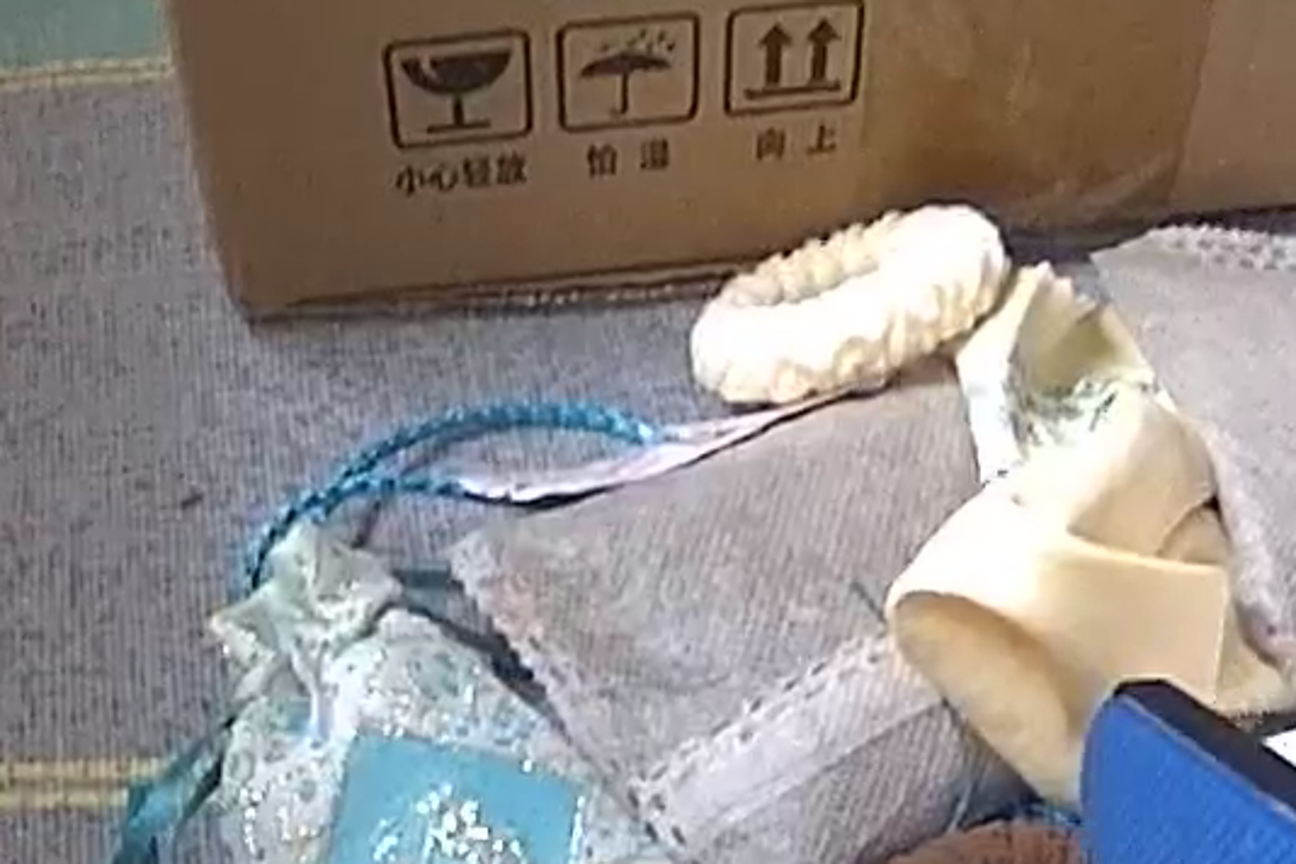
Input: The cream scrunchie at x=887, y=294 — depth?
Output: 24.6 cm
Input: Next: overall length of the cream scrunchie at x=887, y=294.
Output: 4.8 cm
